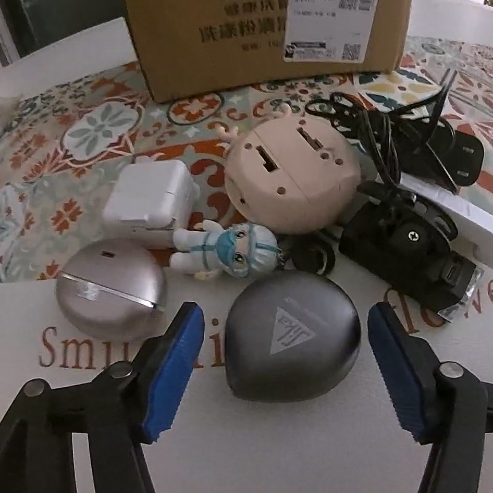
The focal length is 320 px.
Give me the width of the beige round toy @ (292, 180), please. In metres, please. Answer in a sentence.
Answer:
The width across the beige round toy @ (292, 180) works out to 0.069 m.
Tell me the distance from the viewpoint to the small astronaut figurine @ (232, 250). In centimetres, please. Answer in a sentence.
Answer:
The depth of the small astronaut figurine @ (232, 250) is 14.0 cm.
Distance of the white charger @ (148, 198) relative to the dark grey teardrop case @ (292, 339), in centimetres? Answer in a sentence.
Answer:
Going straight from the dark grey teardrop case @ (292, 339) to the white charger @ (148, 198) covers 10.0 cm.
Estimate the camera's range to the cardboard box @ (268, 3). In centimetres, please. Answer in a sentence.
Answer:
From the viewpoint of this photo, the cardboard box @ (268, 3) is 19.7 cm away.
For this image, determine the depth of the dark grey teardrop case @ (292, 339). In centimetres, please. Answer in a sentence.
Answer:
From the viewpoint of this photo, the dark grey teardrop case @ (292, 339) is 11.1 cm away.
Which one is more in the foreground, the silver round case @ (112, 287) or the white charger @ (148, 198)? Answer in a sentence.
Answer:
For the silver round case @ (112, 287) versus the white charger @ (148, 198), closer to the camera is the silver round case.
